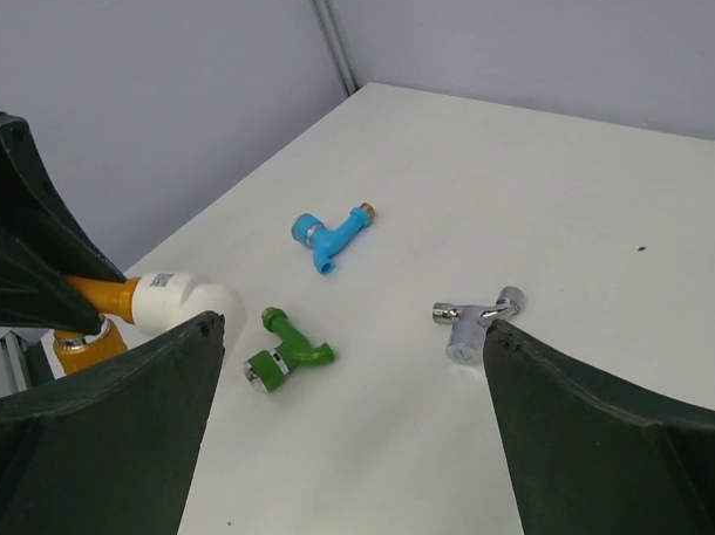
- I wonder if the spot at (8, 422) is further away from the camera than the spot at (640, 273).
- No.
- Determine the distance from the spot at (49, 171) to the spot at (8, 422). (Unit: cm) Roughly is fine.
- 72 cm.
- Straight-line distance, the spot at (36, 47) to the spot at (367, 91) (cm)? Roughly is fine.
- 49 cm.
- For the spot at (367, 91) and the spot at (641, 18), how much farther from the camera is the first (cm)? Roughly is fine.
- 37 cm.
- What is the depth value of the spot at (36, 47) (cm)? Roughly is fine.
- 58 cm.
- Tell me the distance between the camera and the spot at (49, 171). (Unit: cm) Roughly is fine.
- 65 cm.
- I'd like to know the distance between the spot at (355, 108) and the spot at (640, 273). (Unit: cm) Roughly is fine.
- 55 cm.
